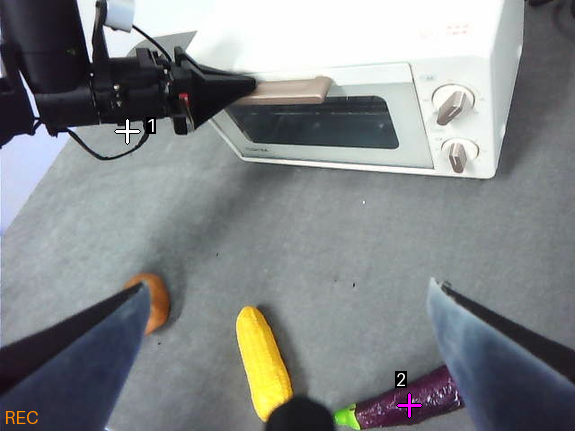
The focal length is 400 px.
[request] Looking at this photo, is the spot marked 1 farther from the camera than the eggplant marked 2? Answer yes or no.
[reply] Yes
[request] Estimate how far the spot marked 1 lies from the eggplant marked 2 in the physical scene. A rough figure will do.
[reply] 77 cm
